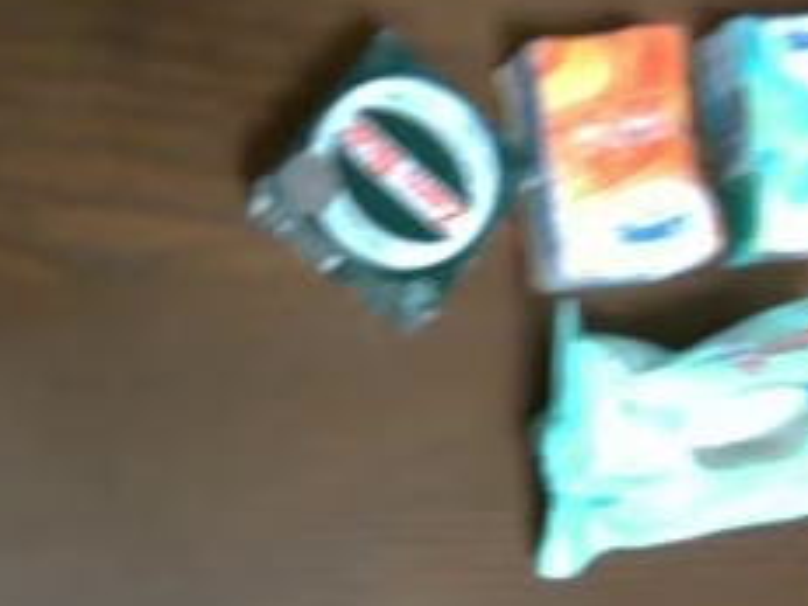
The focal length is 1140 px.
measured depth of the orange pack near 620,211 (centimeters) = 33.4
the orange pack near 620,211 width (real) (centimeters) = 5.2
